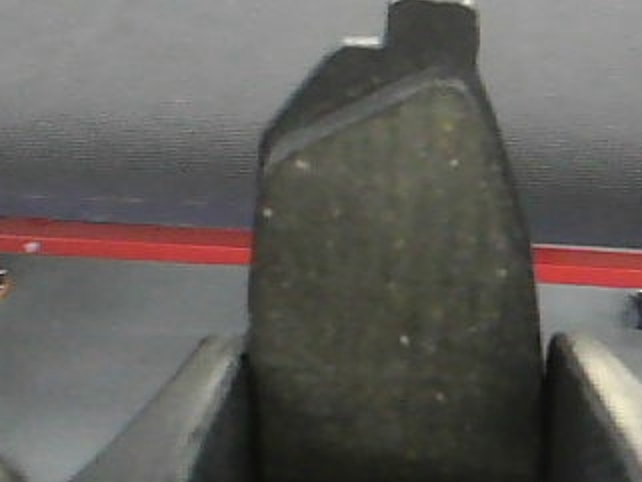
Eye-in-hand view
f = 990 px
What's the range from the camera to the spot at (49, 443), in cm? Roughly 139.8 centimetres
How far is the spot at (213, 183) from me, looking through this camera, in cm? Roughly 61.5 centimetres
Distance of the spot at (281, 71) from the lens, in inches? Roughly 25.6 inches
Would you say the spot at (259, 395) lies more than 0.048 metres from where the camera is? Yes
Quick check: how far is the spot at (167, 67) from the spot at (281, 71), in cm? Roughly 7.8 centimetres
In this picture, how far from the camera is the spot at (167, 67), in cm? Roughly 66.7 centimetres
